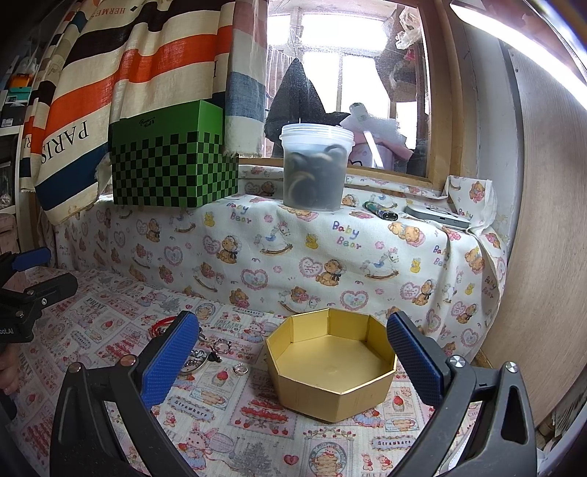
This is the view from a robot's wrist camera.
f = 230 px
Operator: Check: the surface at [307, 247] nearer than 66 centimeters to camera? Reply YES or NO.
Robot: YES
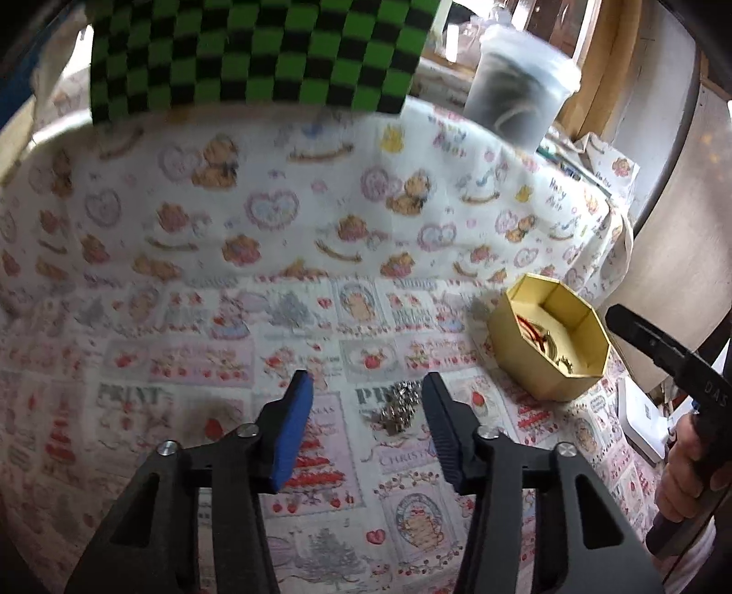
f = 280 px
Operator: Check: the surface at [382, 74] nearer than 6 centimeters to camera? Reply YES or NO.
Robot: NO
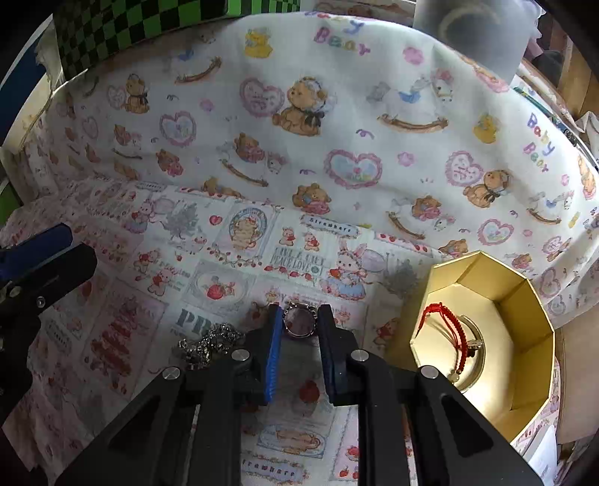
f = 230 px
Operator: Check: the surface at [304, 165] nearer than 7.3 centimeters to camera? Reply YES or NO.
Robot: NO
